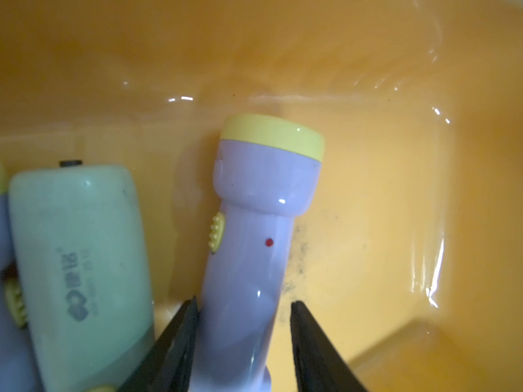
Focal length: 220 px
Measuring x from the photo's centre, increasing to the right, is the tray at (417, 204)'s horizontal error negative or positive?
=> positive
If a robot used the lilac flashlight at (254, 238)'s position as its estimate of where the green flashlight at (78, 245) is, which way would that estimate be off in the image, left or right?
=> right
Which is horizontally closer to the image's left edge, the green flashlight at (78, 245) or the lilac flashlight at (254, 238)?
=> the green flashlight
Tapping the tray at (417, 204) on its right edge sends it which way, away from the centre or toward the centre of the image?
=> toward the centre
